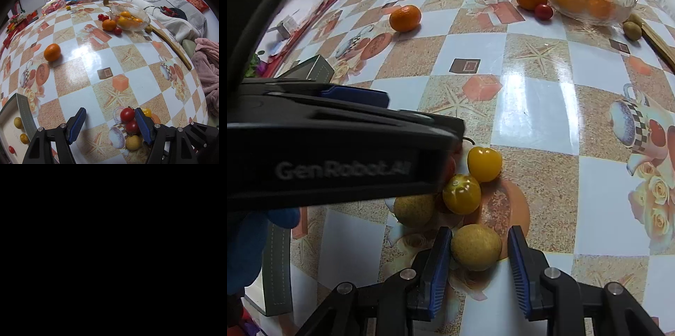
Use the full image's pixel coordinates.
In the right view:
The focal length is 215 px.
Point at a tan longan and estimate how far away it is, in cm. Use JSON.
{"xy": [475, 247], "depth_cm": 10.7}
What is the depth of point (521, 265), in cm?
8.2
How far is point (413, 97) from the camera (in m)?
0.169
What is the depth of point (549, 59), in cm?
16.8
